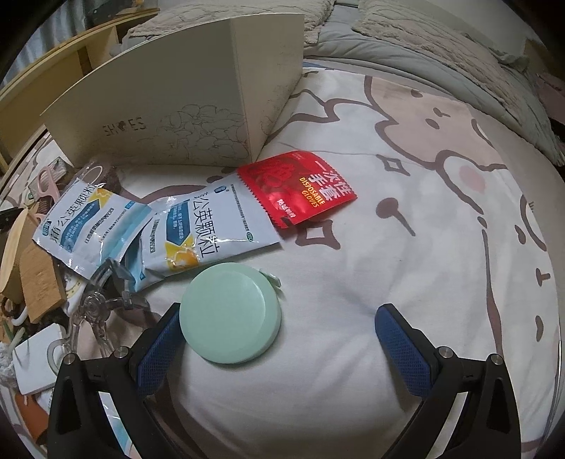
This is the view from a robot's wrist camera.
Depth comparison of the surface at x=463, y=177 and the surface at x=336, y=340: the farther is the surface at x=463, y=177.
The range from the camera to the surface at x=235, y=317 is 92 mm.
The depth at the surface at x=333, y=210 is 137 mm.
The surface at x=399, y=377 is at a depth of 83 mm.
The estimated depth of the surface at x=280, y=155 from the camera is 161 mm.
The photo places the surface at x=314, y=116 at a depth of 203 mm.
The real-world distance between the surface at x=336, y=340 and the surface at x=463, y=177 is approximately 210 mm.
